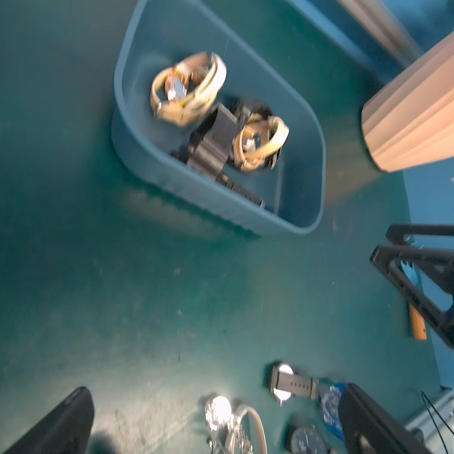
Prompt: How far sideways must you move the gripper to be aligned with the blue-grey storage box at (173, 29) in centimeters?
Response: 4.2 cm to the left

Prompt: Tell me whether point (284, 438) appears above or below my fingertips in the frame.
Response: Below

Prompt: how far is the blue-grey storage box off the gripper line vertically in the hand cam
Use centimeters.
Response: 15.0 cm up

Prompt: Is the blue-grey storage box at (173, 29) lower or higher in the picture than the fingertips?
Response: Higher

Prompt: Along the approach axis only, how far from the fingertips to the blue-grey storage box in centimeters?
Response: About 24.9 cm

